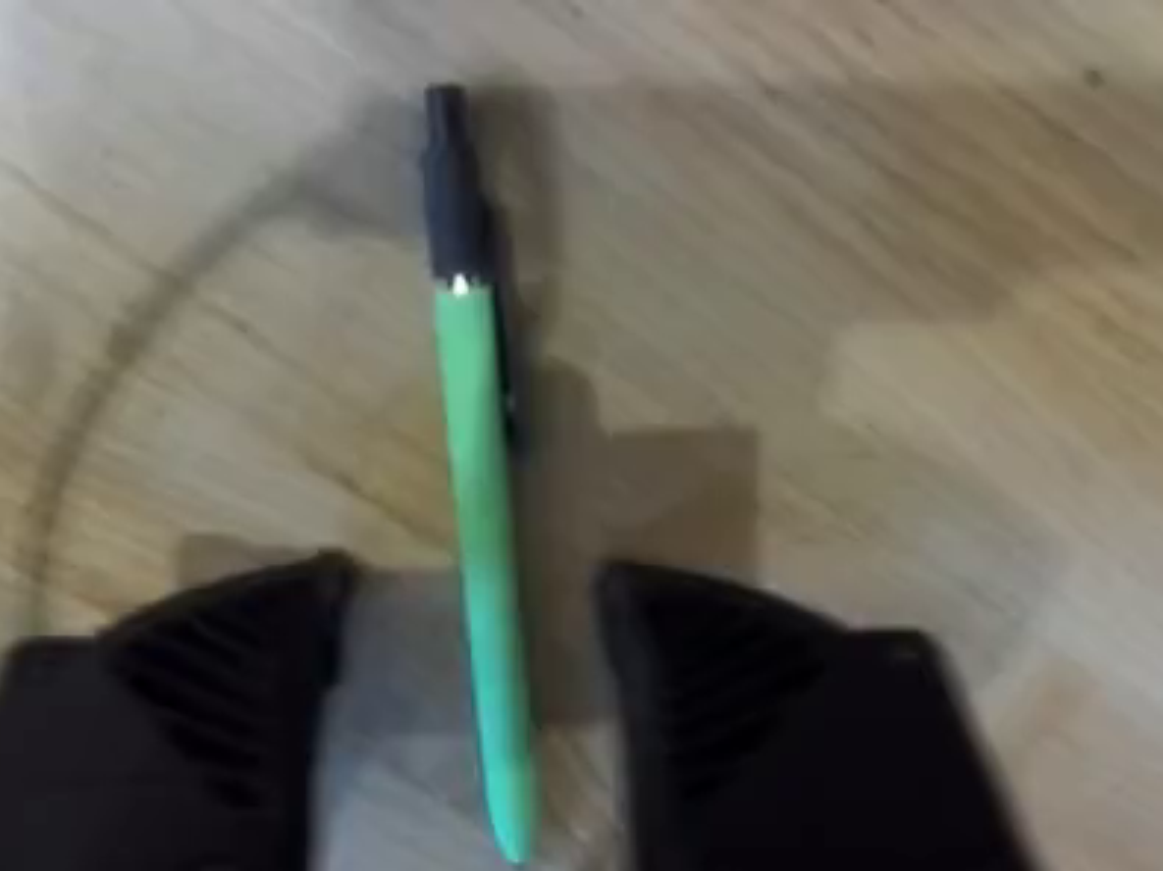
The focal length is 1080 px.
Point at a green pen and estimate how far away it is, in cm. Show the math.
Position in the image: (478, 560)
Edge pixels: (448, 88), (518, 864)
Size in pixels = √((518 - 448)² + (864 - 88)²) = 779 px
Physical size ≈ 15.0 cm
Depth = focal length · physical size / size in pixels = 1080 · 15.0 / 779 = 20.8 cm
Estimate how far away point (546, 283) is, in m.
0.202
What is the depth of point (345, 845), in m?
0.227
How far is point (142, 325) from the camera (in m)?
0.202
